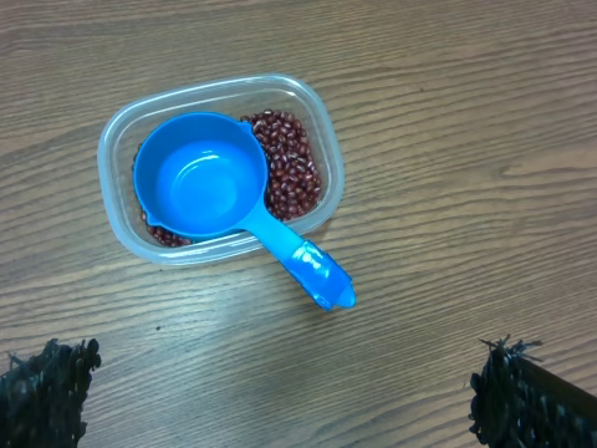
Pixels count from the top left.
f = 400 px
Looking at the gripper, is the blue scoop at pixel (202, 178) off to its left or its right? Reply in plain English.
Compared with the jaws, the blue scoop at pixel (202, 178) is off to the left.
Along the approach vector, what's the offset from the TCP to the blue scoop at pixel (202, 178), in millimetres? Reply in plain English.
Moving straight along its axis, the tool tip reaches the level of the blue scoop at pixel (202, 178) after 219 millimetres.
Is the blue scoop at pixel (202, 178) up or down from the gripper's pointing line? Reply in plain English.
In the end effector's frame, pointing straight at the blue scoop at pixel (202, 178) requires the gripper to move down.
